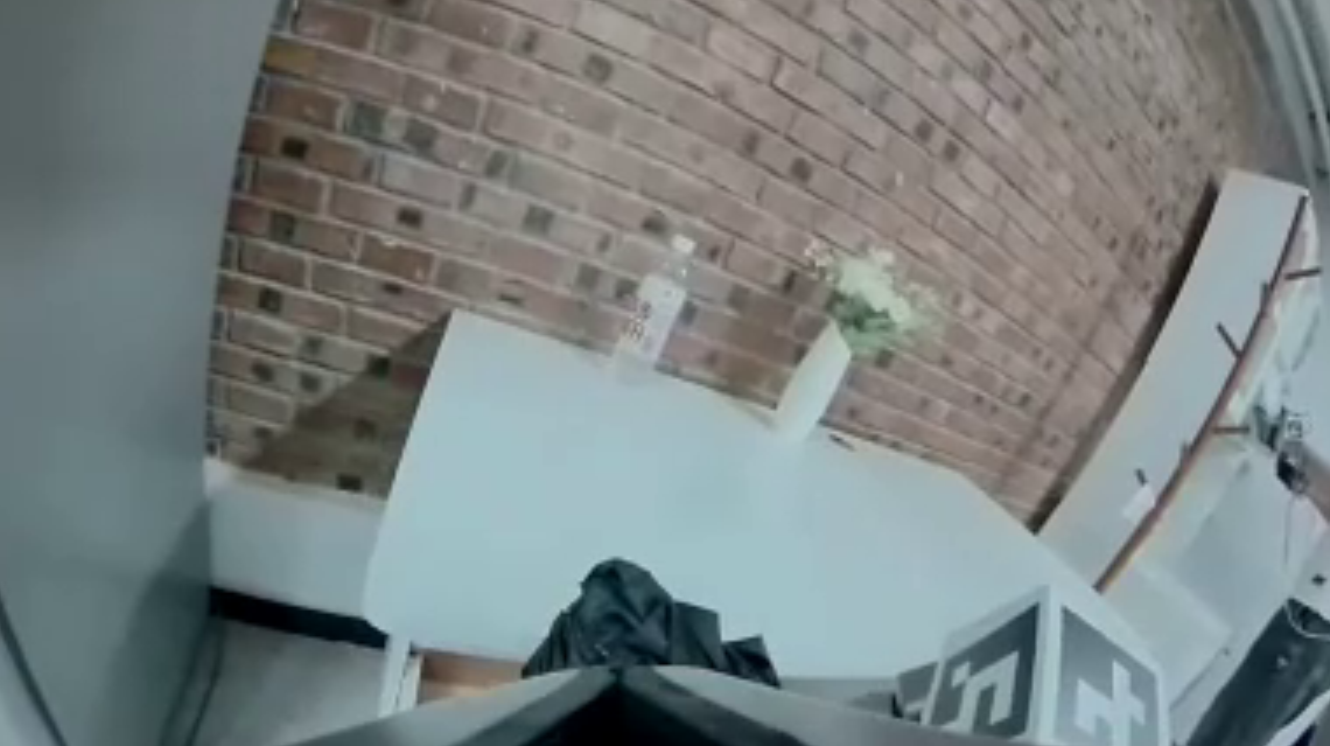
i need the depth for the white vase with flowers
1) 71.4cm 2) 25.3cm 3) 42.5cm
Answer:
1
